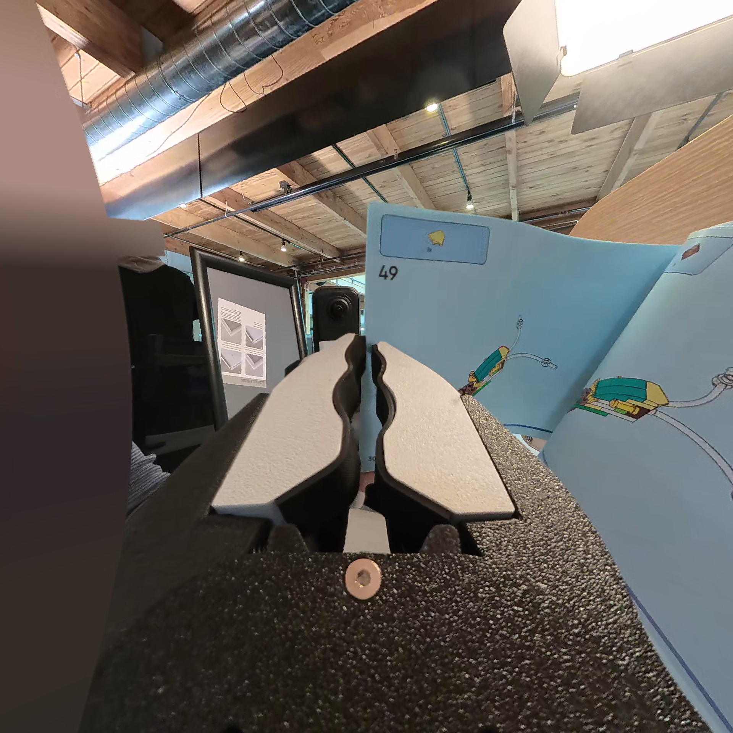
**From where the camera stands, is point (628,476) or point (574,103) closer? Answer in JSON.**
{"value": "point (628,476)"}

**Need depth of point (374,64) from the camera. [centimetres] Round it. Answer in JSON.**
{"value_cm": 181}

**What depth does the camera see point (352,331) at (centimetres)? Round it. Answer in JSON.**
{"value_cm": 29}

**Using depth, how far is point (551,179) from point (351,87) (centimetres)? Round it. Answer in JSON.**
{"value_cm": 383}

**Distance of point (351,87) from the lens (centimetres)? Round it. Answer in JSON.**
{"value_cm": 188}

**Relative to the camera, is point (551,179) nearer than point (614,414)? Answer in JSON.**
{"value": false}

